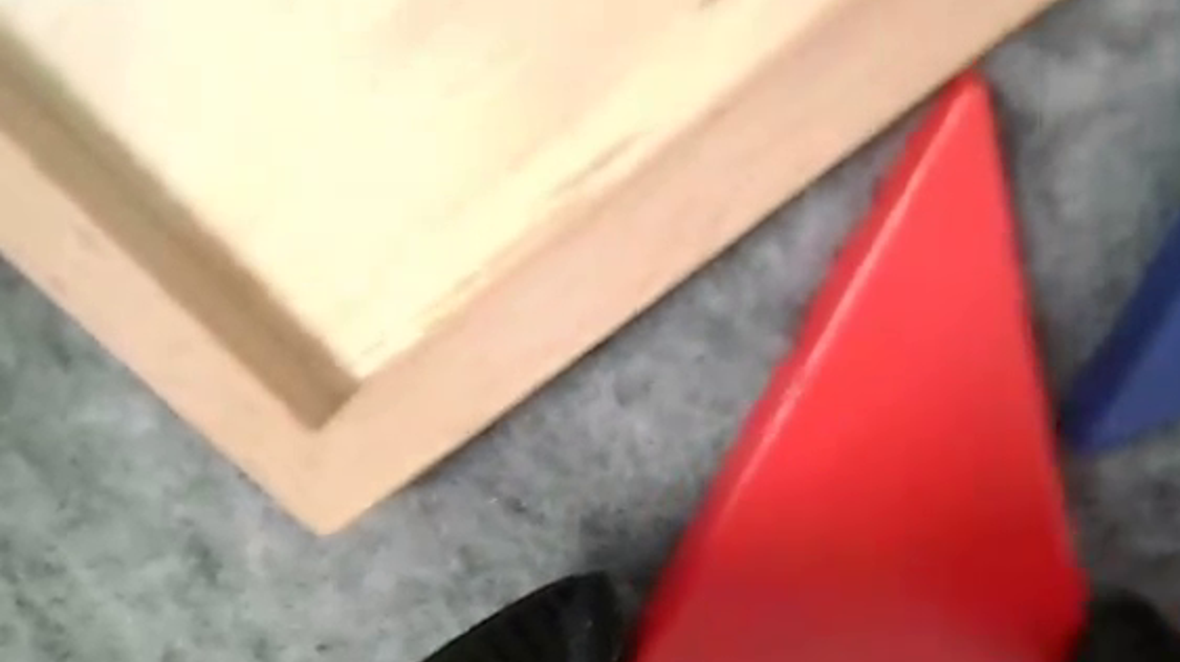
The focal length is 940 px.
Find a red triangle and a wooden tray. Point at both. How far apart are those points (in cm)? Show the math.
Red triangle: at (872, 568), depth ≈ 10.2 cm
Wooden tray: at (346, 181), depth ≈ 9.1 cm
Offset across the image ≈ 6.6 cm
Depth offset = 10.2 - 9.1 = 1.1 cm
Total distance = √(offset across the image² + depth offset²) = √(6.6² + 1.1²) = 6.7 cm
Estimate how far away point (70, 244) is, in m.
0.087
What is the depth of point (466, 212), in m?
0.092
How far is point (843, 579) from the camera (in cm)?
10.3
